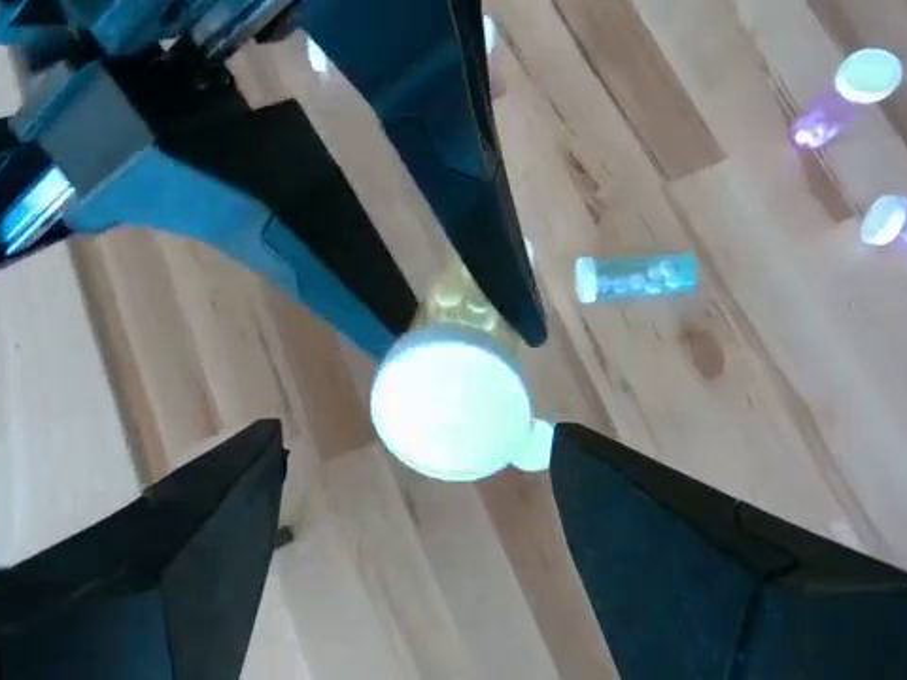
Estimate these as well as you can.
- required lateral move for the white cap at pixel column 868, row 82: Right
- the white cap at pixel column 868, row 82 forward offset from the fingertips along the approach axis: 23.4 cm
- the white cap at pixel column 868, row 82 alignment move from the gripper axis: Right: 23.6 cm, then up: 7.6 cm
